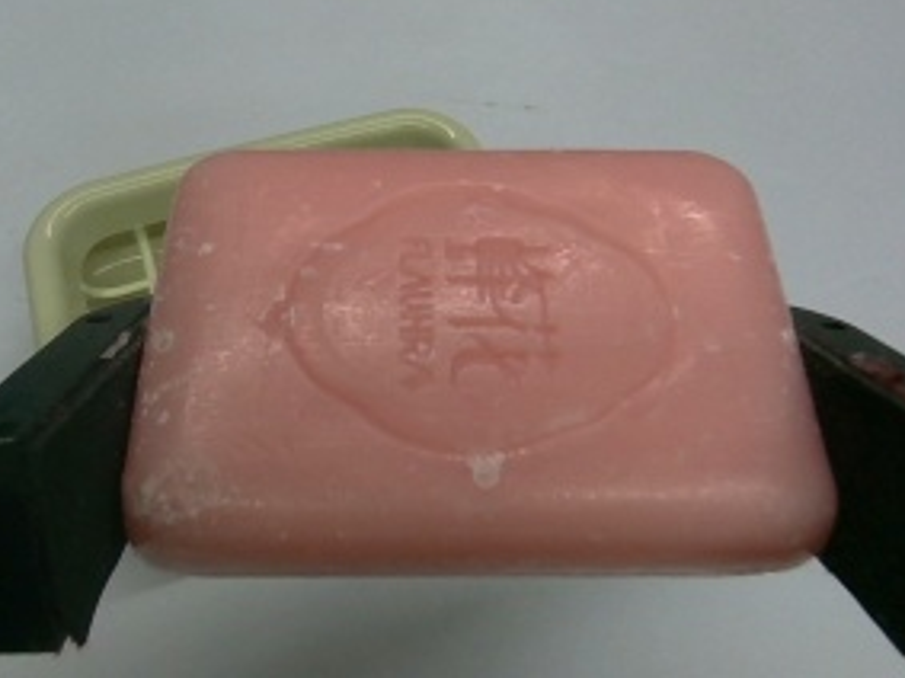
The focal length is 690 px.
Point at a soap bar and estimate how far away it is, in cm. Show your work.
Pixel: (474, 382)
Endpoints: (145, 362), (797, 362)
Apparent size = 797 − 145 = 652 px
Actual size ≈ 7.3 cm
Distance from the camera = focal length × actual size / apparent size = 690 × 7.3 / 652 = 7.7 cm
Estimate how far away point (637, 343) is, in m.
0.076
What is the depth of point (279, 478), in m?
0.070
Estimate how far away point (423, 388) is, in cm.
7.4
